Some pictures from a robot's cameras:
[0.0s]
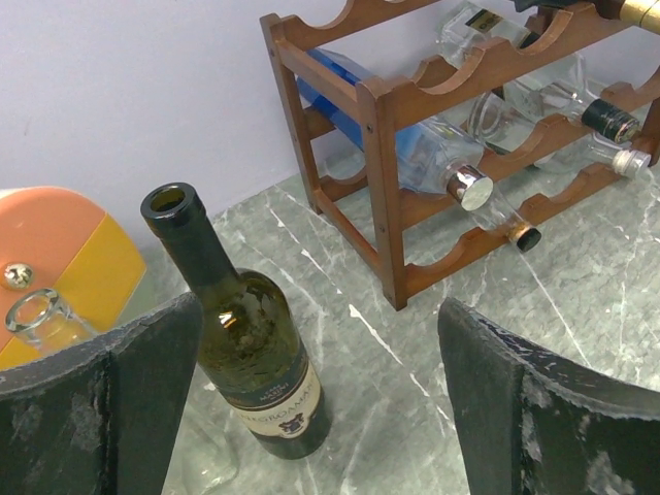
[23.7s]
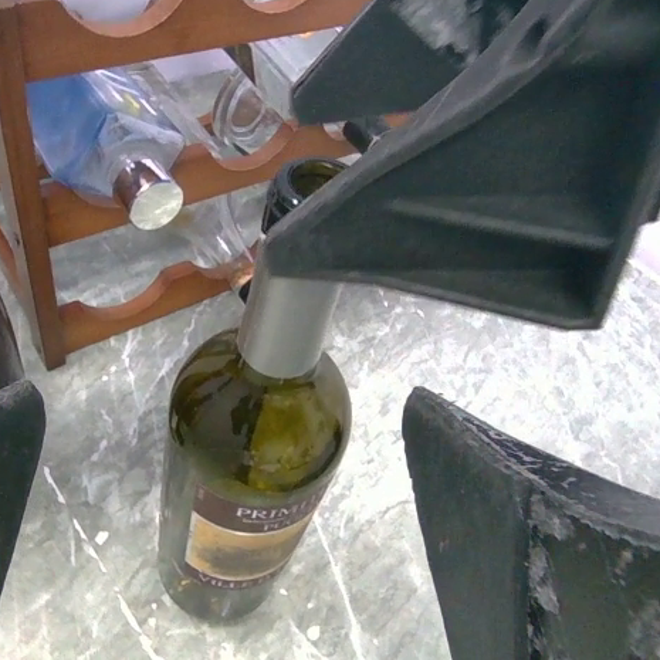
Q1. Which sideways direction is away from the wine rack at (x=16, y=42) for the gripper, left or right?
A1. Right

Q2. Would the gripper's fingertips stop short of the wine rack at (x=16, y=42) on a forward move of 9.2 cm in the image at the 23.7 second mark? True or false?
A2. True

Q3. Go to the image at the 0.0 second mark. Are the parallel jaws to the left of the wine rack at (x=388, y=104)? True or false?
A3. True

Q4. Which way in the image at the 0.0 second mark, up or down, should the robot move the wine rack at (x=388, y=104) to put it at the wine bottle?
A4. Down

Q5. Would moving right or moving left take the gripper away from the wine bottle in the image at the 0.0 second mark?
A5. Right

